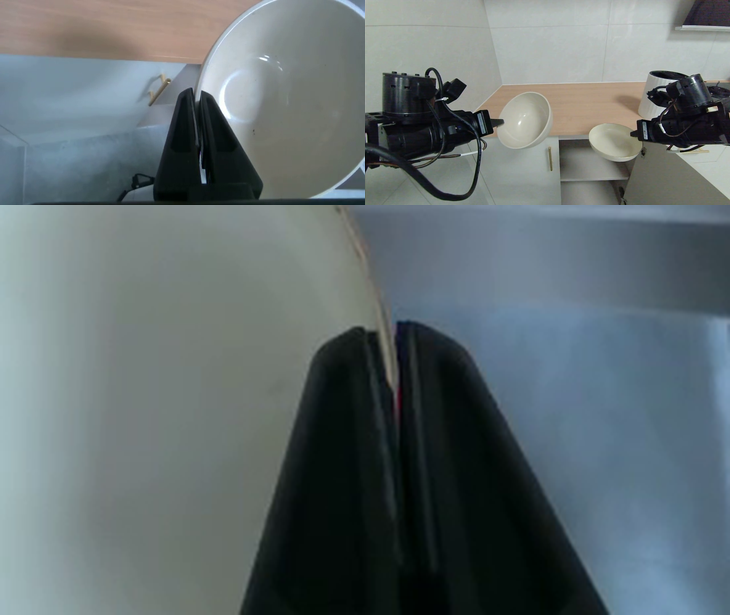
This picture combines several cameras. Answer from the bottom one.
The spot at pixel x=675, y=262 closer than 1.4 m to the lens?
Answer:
Yes
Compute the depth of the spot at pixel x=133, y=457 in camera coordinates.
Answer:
0.166 m
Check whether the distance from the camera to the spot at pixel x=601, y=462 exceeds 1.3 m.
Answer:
No
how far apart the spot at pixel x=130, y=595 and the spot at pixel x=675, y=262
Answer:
0.729 m
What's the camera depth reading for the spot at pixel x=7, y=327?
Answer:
0.169 m
